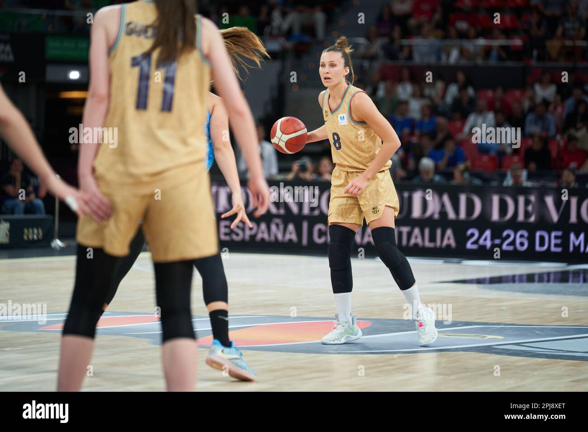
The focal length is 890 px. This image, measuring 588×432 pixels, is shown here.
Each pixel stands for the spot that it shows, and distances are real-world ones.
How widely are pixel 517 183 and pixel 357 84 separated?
4.93 m

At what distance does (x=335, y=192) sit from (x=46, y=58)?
12.9m

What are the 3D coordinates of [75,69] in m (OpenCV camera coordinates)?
(-4.48, -3.00, 18.20)

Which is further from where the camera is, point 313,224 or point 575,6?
point 575,6

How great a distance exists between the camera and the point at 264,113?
18734 mm

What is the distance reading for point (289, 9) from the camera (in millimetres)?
20531

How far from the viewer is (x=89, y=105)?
331cm

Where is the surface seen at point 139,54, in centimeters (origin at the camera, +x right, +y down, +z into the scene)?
(-57, -60, 328)

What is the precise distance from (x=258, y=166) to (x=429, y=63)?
1544 centimetres

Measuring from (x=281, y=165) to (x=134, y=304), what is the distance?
33.9ft

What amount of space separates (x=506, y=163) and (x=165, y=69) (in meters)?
13.5

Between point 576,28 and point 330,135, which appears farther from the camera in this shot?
point 576,28

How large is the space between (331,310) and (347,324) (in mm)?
1894

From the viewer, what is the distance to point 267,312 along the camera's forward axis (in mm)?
7910

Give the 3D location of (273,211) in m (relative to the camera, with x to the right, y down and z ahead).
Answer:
(-0.34, -0.07, 14.79)

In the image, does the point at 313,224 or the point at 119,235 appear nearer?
the point at 119,235

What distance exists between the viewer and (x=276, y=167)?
1678cm

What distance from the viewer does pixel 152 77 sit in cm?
325

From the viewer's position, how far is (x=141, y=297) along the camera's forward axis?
8938 mm

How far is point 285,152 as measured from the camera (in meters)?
6.85

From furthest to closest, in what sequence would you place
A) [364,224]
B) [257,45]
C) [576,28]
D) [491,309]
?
1. [576,28]
2. [364,224]
3. [491,309]
4. [257,45]

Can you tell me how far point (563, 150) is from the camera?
52.0 ft
